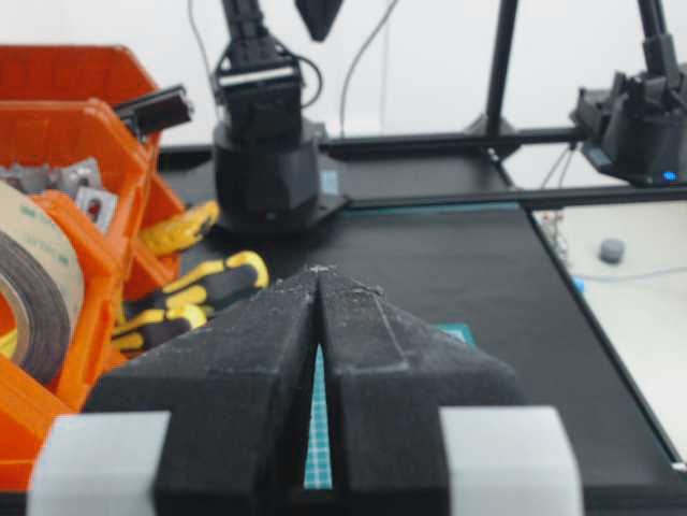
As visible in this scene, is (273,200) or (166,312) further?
(273,200)

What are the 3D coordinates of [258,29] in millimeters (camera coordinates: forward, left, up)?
(722, 77, 237)

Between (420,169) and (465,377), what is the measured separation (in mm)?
895

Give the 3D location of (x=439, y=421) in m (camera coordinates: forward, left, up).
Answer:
(0.070, -0.011, -0.017)

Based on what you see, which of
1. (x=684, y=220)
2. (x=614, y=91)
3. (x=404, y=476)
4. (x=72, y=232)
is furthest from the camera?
(x=684, y=220)

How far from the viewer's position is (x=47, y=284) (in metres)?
0.265

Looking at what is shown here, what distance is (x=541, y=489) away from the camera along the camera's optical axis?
0.064m

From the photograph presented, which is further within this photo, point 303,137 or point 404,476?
point 303,137

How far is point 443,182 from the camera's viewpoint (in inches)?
36.39

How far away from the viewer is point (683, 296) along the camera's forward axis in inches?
75.36

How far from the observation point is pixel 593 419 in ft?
1.928

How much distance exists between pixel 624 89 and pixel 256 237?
553mm

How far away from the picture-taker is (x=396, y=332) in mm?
99

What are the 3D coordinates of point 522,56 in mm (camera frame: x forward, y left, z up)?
(2026, -568, 586)

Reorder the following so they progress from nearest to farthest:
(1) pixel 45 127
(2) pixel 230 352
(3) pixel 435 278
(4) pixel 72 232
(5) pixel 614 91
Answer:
1. (2) pixel 230 352
2. (4) pixel 72 232
3. (1) pixel 45 127
4. (3) pixel 435 278
5. (5) pixel 614 91

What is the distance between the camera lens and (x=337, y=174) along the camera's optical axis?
901mm

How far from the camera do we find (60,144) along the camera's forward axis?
1.326ft

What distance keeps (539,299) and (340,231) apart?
0.795 ft

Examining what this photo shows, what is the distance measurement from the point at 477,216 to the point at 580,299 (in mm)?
180

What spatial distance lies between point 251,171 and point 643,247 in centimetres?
169.4

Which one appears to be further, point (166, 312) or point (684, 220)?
point (684, 220)

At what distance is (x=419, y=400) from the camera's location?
7.3cm

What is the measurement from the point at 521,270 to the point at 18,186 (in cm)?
54.6
